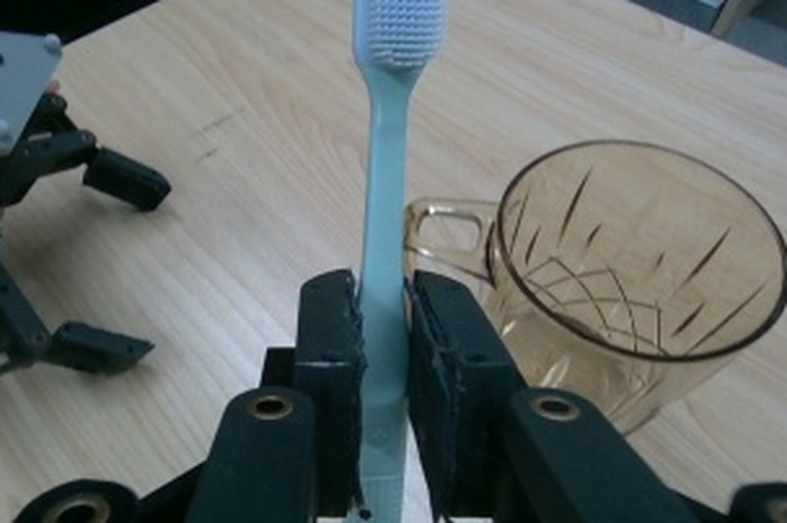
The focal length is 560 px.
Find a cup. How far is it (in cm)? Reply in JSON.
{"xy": [630, 260], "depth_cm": 21.2}
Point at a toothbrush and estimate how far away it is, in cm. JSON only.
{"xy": [389, 55], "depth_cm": 9.7}
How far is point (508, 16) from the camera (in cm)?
38.6
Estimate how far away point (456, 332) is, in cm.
8.4
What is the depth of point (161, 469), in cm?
22.8
